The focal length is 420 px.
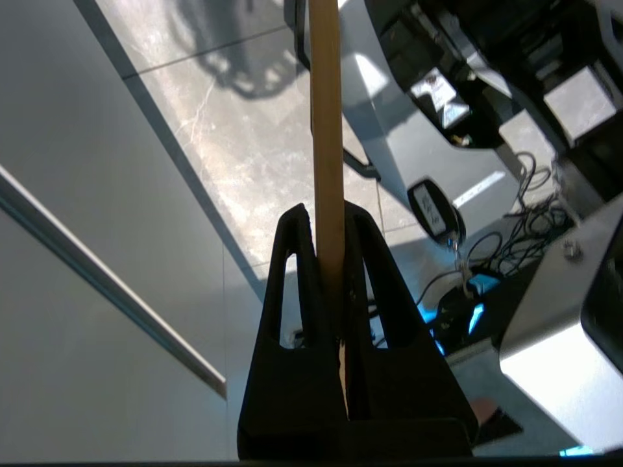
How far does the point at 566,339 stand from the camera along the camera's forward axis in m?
0.248

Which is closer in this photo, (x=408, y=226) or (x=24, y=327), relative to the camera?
(x=24, y=327)

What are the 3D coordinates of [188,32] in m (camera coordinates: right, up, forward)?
(-0.204, 0.329, 0.683)

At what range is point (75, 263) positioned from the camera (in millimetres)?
410

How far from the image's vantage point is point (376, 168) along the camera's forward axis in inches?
25.43

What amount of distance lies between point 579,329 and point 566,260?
45mm

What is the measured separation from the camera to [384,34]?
1.631 ft

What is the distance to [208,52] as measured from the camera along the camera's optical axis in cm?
71.3

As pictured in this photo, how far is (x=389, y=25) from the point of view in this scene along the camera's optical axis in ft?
1.623

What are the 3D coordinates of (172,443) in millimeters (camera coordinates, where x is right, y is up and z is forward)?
(-165, -249, 487)

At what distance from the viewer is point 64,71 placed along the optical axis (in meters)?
0.488

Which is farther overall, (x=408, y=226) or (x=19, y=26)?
(x=408, y=226)

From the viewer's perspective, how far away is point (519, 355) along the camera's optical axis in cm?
26.0

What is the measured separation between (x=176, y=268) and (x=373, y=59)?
41.5 cm

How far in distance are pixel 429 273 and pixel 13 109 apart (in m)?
1.158

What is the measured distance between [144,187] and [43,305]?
0.300 m

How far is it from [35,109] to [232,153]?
0.473m

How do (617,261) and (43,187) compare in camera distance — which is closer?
(617,261)

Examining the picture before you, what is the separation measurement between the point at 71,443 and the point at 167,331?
0.728 ft

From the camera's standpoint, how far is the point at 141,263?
0.545 m

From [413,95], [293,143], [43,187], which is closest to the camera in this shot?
[43,187]

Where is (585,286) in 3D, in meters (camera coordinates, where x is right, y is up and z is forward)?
(0.155, -0.030, 0.247)

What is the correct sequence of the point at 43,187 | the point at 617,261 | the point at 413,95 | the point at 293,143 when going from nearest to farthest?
the point at 617,261
the point at 43,187
the point at 413,95
the point at 293,143
